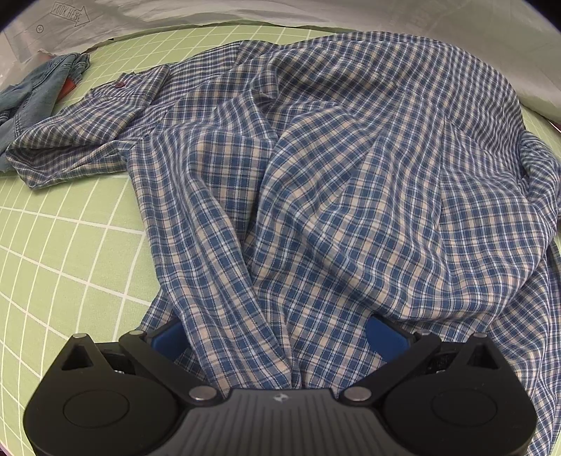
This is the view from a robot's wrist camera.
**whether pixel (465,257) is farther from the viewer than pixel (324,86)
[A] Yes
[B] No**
B

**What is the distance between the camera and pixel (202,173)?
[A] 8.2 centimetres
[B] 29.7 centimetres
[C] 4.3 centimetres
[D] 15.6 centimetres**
D

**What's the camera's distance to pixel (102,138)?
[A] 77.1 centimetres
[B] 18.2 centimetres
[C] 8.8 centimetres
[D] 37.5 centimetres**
B

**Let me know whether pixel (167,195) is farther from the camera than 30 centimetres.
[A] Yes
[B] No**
B

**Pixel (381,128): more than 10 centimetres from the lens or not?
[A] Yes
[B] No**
A

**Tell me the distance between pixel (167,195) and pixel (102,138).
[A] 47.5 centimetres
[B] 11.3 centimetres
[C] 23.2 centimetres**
B

